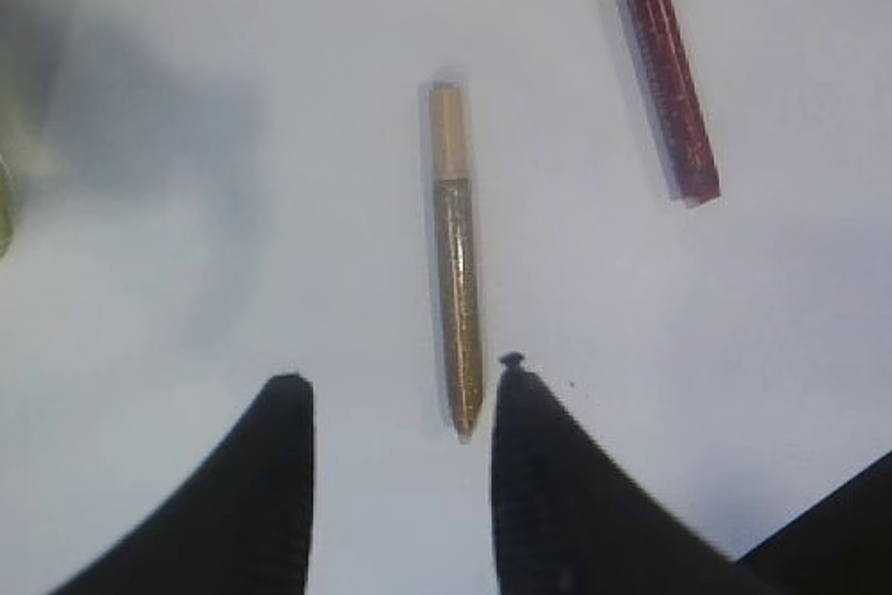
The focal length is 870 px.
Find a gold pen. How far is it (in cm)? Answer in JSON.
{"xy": [447, 109], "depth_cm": 30.8}
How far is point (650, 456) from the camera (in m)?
0.338
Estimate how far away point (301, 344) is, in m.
0.329
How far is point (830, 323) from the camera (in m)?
0.332
